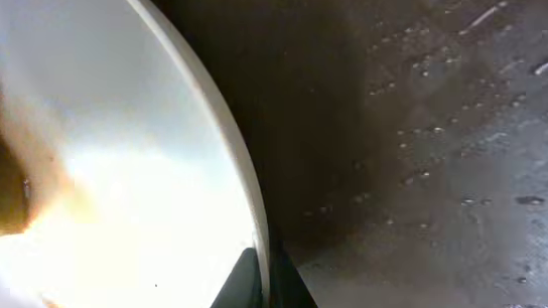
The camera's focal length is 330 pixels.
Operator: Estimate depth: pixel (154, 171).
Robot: The depth is 101 mm.
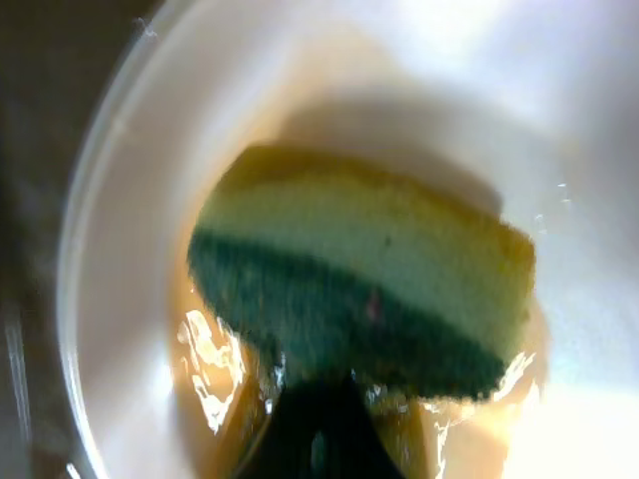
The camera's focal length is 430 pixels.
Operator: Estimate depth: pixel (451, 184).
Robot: The depth is 84 mm.
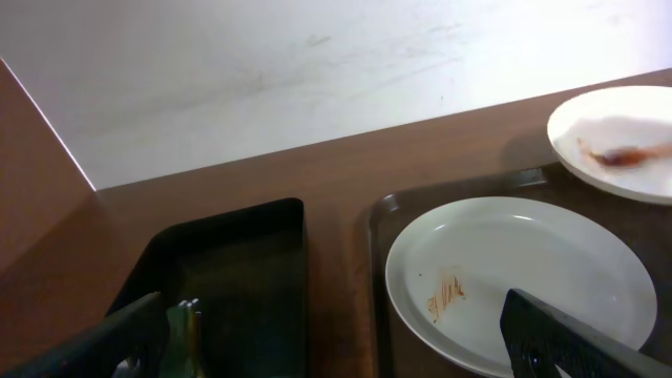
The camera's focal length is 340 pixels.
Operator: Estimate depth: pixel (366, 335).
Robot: The depth is 274 mm.
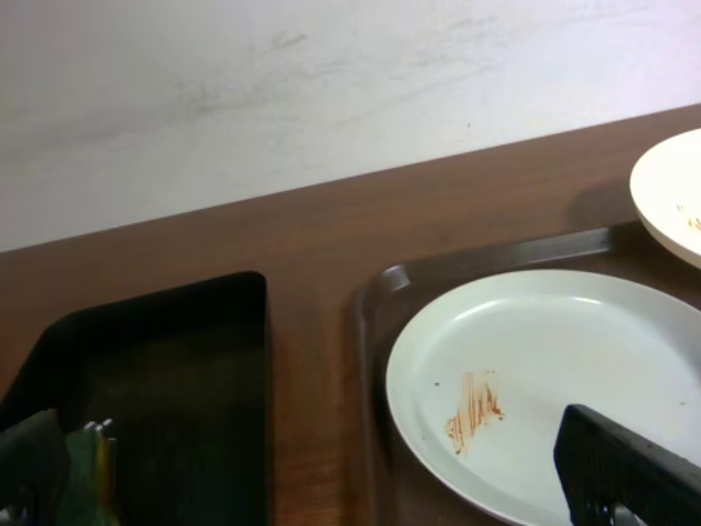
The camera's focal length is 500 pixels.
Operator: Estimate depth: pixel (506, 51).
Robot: The depth is 549 mm.
